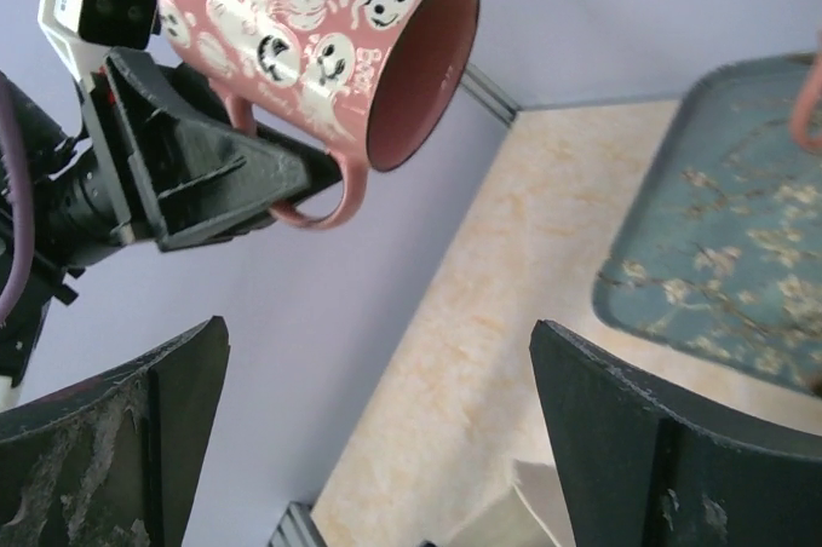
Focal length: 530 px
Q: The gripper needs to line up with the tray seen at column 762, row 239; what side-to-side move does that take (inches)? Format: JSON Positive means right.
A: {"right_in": 12.8}
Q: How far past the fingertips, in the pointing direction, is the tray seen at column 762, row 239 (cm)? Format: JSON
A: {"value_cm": 22.4}
